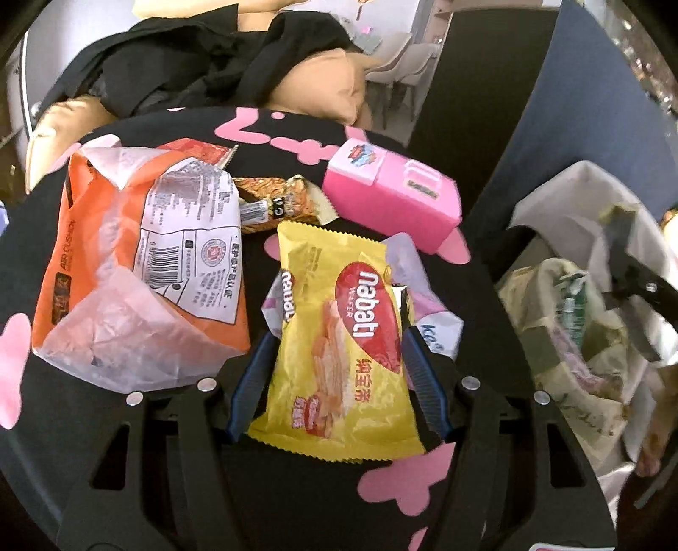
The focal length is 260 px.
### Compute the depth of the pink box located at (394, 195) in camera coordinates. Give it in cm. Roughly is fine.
18 cm.

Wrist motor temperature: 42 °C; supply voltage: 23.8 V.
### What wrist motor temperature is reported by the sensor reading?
42 °C

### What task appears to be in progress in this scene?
The task appears to be picking up packages and wrappers from a cluttered black surface, possibly to place them in the bag at the right.

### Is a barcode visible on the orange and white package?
Yes, a barcode is visible on that package.

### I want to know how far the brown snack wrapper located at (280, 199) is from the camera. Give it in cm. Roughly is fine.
16 cm.

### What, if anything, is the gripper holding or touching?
The gripper's jaws are positioned around a yellow Nabati wafer packet and appear to be grasping it.

